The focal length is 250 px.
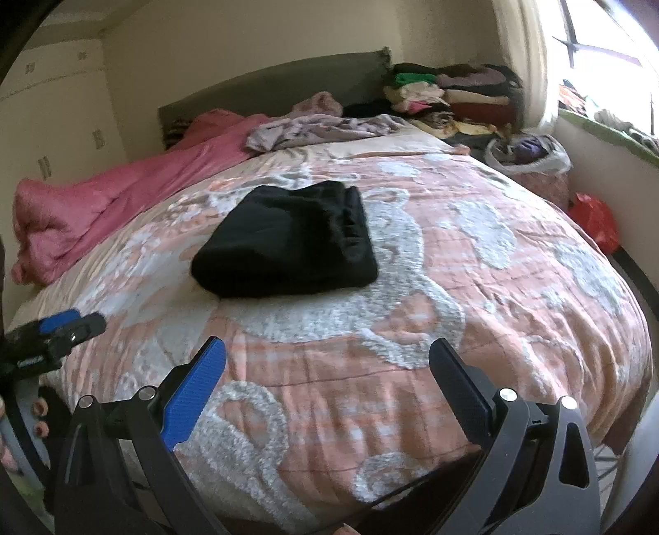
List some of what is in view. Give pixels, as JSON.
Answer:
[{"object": "red bag", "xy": [593, 218]}, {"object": "white bag", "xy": [531, 152]}]

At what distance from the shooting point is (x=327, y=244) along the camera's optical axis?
234 mm

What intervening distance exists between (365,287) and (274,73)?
2.183 metres

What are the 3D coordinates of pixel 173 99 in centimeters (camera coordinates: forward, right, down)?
(170.3, -151.3, -168.2)

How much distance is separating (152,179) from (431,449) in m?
1.183

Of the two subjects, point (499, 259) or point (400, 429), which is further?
point (499, 259)

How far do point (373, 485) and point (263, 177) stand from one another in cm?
65.6

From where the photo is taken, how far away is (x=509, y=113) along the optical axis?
3.734 feet

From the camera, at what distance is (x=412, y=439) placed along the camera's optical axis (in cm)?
14.5

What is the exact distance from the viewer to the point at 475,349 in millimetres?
171

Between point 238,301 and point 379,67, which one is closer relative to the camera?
point 238,301

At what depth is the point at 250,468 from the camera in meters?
0.141

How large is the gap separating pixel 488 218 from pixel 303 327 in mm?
307

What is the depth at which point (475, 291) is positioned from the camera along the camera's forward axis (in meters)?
0.223

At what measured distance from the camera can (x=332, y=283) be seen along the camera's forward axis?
251 mm

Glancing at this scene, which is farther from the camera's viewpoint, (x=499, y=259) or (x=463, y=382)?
(x=499, y=259)

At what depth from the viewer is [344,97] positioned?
5.445 feet

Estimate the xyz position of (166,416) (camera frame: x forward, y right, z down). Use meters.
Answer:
(0.056, -0.049, 0.044)
